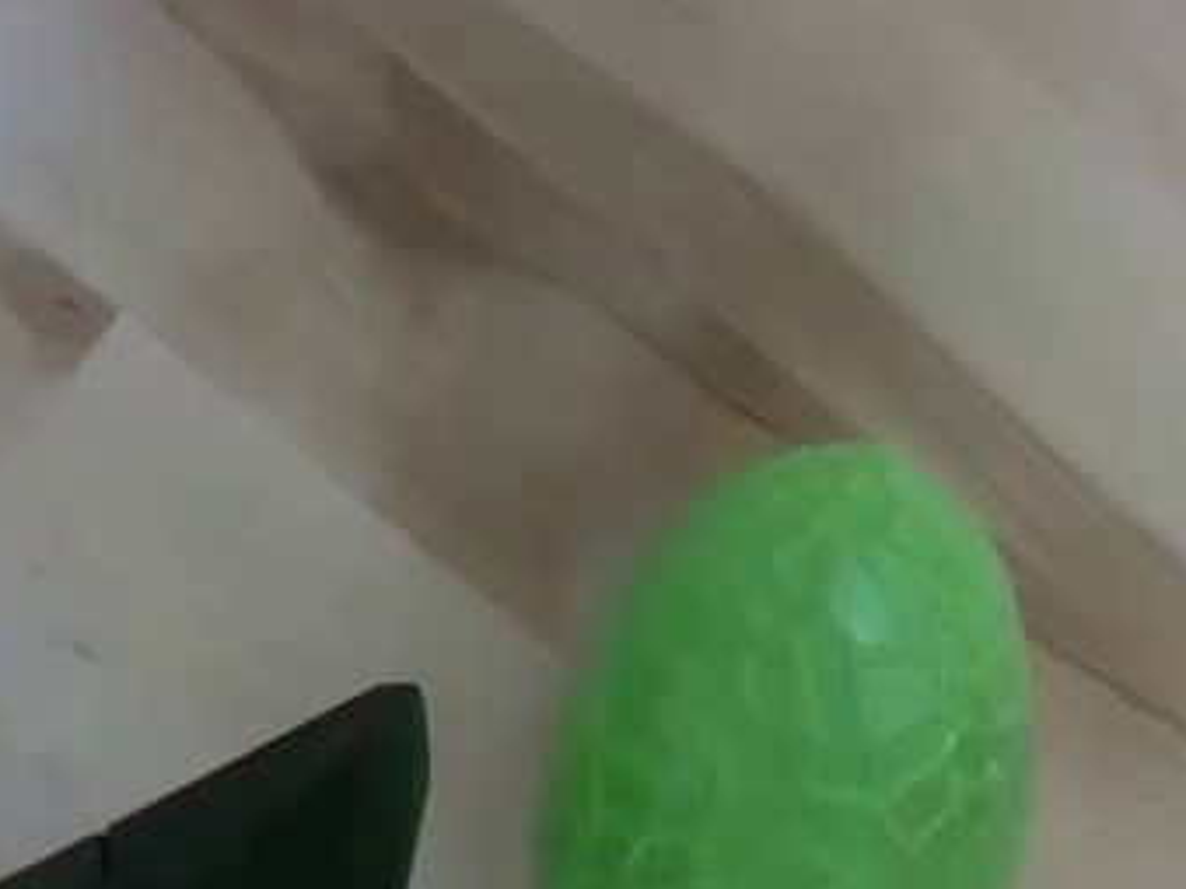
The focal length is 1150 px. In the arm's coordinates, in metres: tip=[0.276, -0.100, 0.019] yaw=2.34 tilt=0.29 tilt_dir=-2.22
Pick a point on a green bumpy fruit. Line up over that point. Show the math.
Green bumpy fruit: at (788, 817)
Spot straight below the gripper: (853, 736)
Offset right in the picture ≈ -0.006 m
Offset up in the picture ≈ -0.004 m
Picture right, in the arm's axes = (cos(yaw), sin(yaw)) = (cos(2.34), sin(2.34)) = (-0.696, 0.718)
Picture up, in the arm's axes = (-sin(yaw), cos(yaw)) = (-0.718, -0.696)
Move = offset right × picture right + offset up × picture up = -0.006 × (-0.696, 0.718) + (-0.004) × (-0.718, -0.696) = (0.007, -0.002) m
New position = tip + move = (0.276, -0.100) + (0.007, -0.002) = (0.283, -0.102) m
Distance to move = √(0.007² + (-0.002)²) = 0.007 m
Lined up before the move (within 0.02 m)? 0.007 < 0.02, so yes
